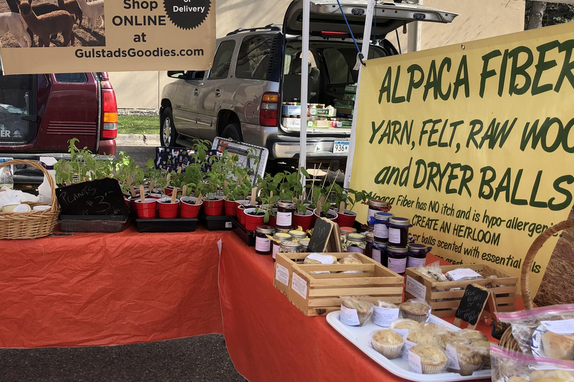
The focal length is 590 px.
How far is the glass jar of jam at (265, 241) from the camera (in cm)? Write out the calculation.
Endpoints: (265, 225), (265, 254)
Physical size ≈ 13.0 cm
Apparent size = 254 - 225 = 29 px
Depth = focal length * physical size / apparent size = 590 * 13.0 / 29 = 264.5 cm
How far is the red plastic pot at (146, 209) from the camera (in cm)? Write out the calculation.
Endpoints: (132, 205), (156, 205)
Physical size ≈ 12.3 cm
Apparent size = 156 - 132 = 24 px
Depth = focal length * physical size / apparent size = 590 * 12.3 / 24 = 302.4 cm
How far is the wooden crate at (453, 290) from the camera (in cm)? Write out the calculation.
Endpoints: (405, 293), (517, 282)
Physical size ≈ 38.1 cm
Apparent size = sqrt((517 - 405)^2 + (293 - 282)^2) = 113 px
Depth = focal length * physical size / apparent size = 590 * 38.1 / 113 = 198.9 cm
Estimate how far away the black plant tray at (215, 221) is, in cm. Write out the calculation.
Endpoints: (201, 222), (235, 223)
Physical size ≈ 17.1 cm
Apparent size = sqrt((235 - 201)^2 + (223 - 222)^2) = 34 px
Depth = focal length * physical size / apparent size = 590 * 17.1 / 34 = 296.7 cm
